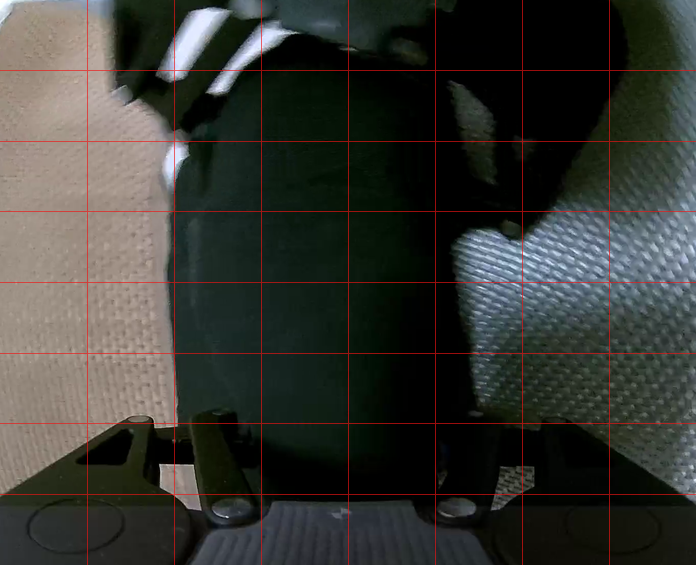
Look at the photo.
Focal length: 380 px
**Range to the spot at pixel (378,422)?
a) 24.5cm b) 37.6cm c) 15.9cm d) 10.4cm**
d) 10.4cm

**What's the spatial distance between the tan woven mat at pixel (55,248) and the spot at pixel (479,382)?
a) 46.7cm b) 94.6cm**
a) 46.7cm

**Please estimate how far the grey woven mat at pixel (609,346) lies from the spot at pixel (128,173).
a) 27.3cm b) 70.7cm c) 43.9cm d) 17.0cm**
c) 43.9cm

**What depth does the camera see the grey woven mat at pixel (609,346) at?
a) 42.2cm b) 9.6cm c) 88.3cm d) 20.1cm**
b) 9.6cm

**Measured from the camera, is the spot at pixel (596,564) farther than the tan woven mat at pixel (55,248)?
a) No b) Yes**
a) No

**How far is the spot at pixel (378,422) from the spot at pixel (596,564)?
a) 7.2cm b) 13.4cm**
a) 7.2cm

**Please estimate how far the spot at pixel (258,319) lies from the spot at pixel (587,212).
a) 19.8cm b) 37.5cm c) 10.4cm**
c) 10.4cm

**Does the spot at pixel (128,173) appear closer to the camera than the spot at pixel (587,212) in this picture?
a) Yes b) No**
b) No

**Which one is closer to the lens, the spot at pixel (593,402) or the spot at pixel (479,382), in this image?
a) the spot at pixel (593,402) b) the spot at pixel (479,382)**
a) the spot at pixel (593,402)

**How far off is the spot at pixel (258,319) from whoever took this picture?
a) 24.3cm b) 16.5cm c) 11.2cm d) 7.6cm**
c) 11.2cm

